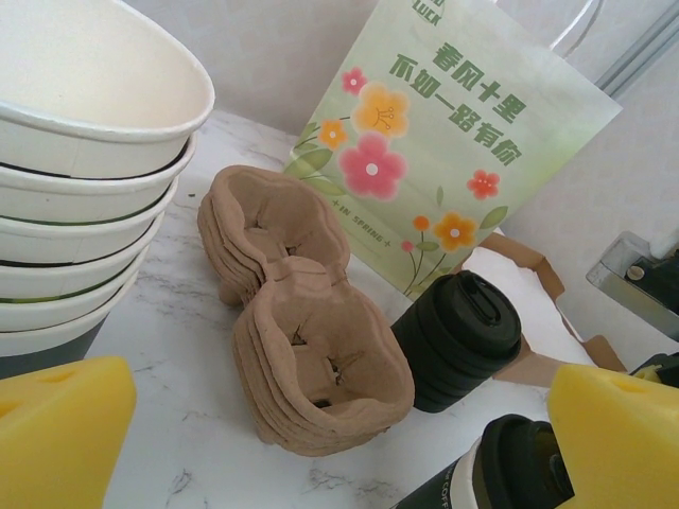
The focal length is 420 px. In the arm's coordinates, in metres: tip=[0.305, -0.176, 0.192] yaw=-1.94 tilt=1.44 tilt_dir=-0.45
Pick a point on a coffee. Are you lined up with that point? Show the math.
Coffee: at (509, 472)
Where the gripper would land if lowered vertically: below the picture
Error right in the picture ≈ 0.120 m
Error up in the picture ≈ 0.028 m
Picture right, in the arm's axes = (cos(yaw), sin(yaw)) = (cos(-1.94), sin(-1.94)) = (-0.361, -0.933)
Picture up, in the arm's axes = (-sin(yaw), cos(yaw)) = (0.933, -0.361)
Move = error right × picture right + error up × picture up = 0.120 × (-0.361, -0.933) + 0.028 × (0.933, -0.361) = (-0.017, -0.122) m
Goal = tip + move = (0.305, -0.176) + (-0.017, -0.122) = (0.288, -0.298) m
Distance to move = √((-0.017)² + (-0.122)²) = 0.123 m
Lined up (within 0.02 m)? 0.123 ≥ 0.02, so no
